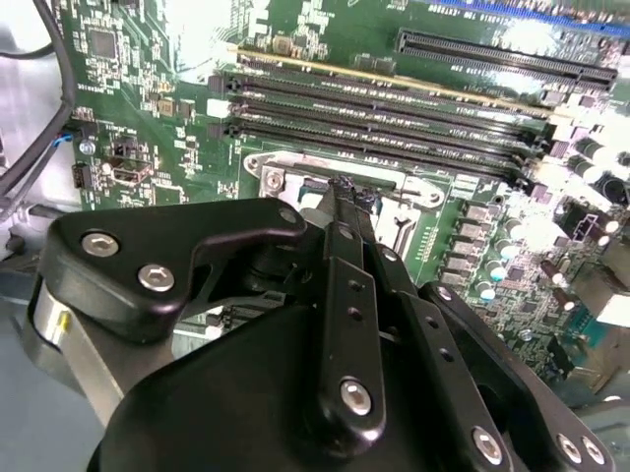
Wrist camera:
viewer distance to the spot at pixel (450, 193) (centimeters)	20
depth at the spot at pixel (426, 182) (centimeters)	19
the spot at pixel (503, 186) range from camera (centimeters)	19
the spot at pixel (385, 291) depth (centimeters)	11
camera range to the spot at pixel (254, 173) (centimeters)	20
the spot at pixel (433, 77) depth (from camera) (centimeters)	17
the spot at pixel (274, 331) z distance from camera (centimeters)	8
